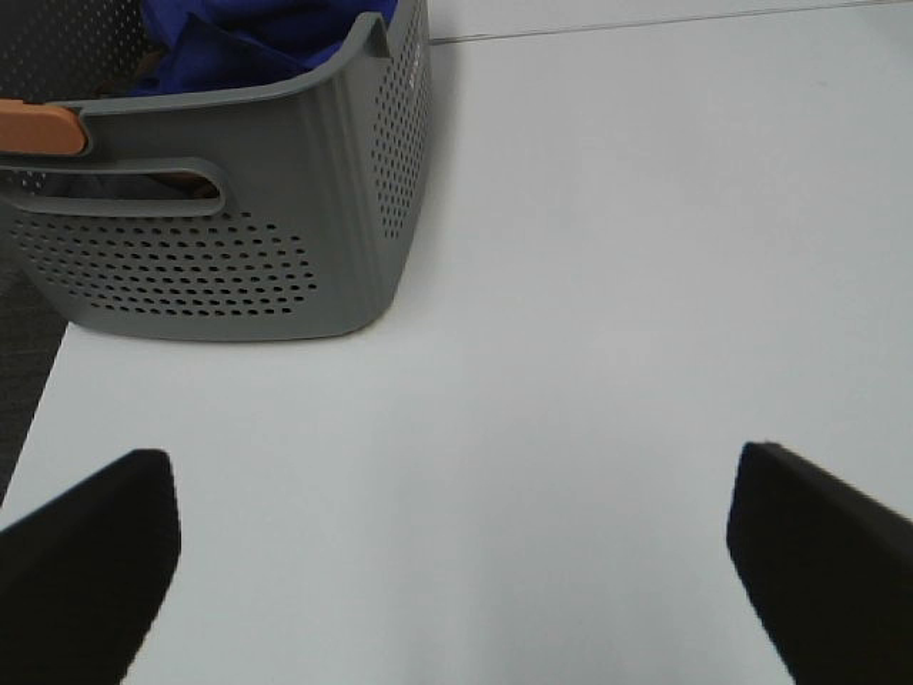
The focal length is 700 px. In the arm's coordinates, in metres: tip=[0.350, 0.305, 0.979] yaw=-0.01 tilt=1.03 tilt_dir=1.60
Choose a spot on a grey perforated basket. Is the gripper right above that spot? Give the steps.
Grey perforated basket: at (273, 214)
Going straight down, the gripper lands: below the image
Error right in the image ≈ -0.099 m
Error up in the image ≈ 0.216 m
Image right, in the arm's axes = (cos(yaw), sin(yaw)) = (cos(-0.01), sin(-0.01)) = (1.000, -0.010)
Image up, in the arm's axes = (-sin(yaw), cos(yaw)) = (0.010, 1.000)
Move = error right × image right + error up × image up = -0.099 × (1.000, -0.010) + 0.216 × (0.010, 1.000) = (-0.097, 0.217) m
Target = tip + move = (0.350, 0.305) + (-0.097, 0.217) = (0.253, 0.522) m
Length of the move = √((-0.097)² + 0.217²) = 0.238 m
Lined up (within 0.02 m)? 0.238 ≥ 0.02, so no
